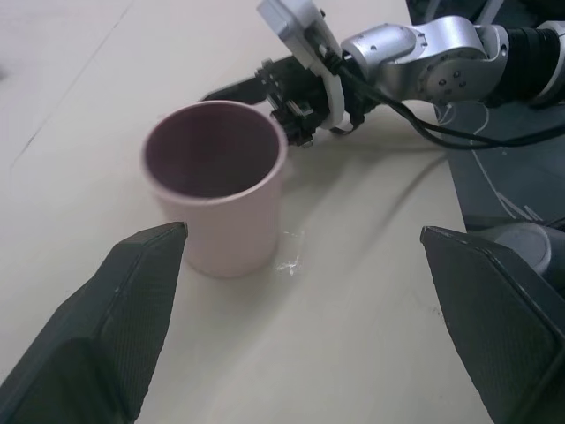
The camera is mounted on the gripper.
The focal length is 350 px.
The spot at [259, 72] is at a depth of 27.0cm.
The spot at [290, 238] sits 27.1cm from the camera.
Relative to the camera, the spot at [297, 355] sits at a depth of 22.1cm.
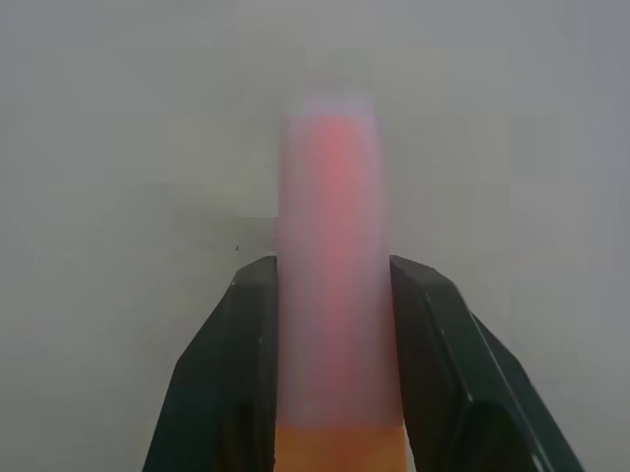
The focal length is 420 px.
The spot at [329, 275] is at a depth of 8.6cm.
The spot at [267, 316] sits 6.6cm from the camera.
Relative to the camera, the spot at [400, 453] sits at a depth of 7.6cm.
